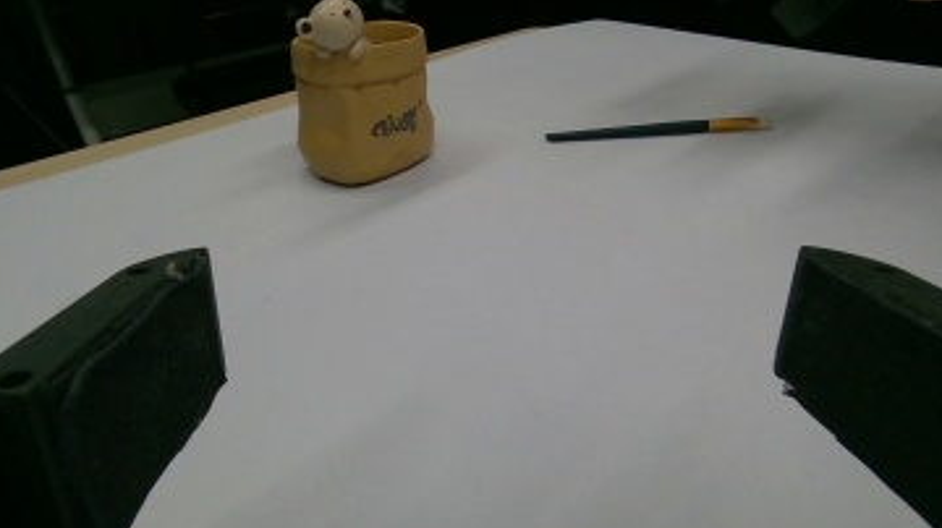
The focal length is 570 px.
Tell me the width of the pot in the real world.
7.3 cm

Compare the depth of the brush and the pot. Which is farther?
the brush

